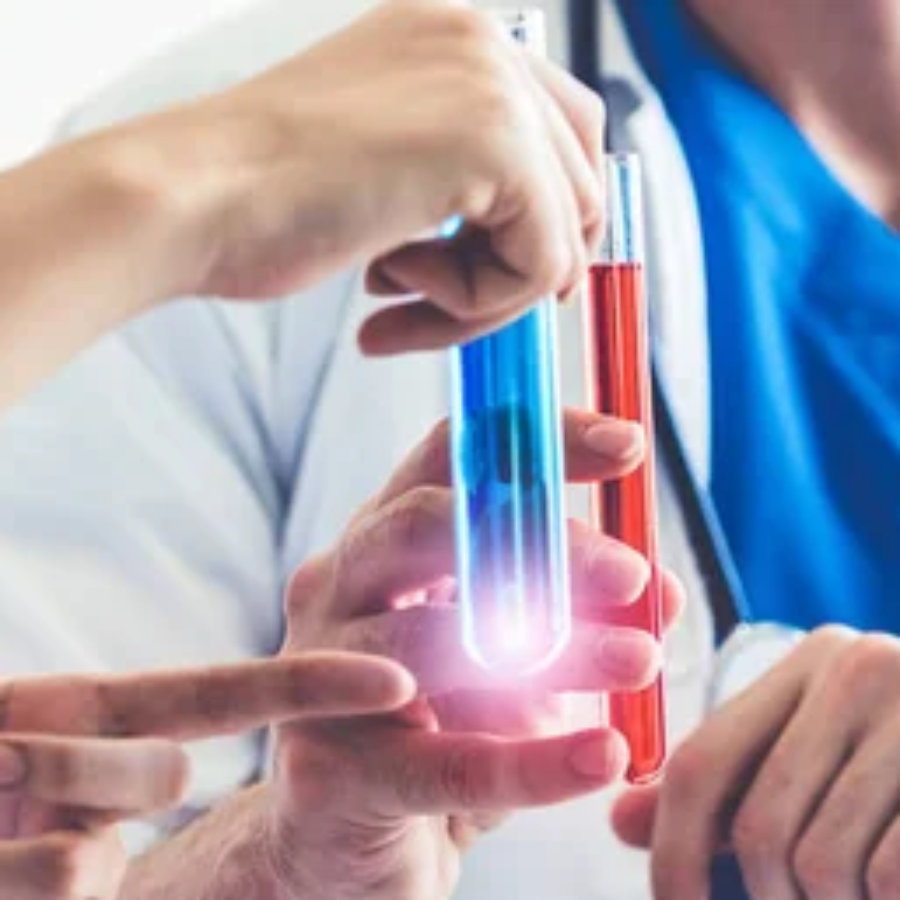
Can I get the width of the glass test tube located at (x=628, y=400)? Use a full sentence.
The true width of the glass test tube located at (x=628, y=400) is 0.012 metres.
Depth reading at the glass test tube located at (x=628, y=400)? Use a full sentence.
From the lens, the glass test tube located at (x=628, y=400) is about 0.726 metres away.
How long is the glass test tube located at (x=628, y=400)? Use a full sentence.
Measured along its longest side, the glass test tube located at (x=628, y=400) is about 0.128 metres.
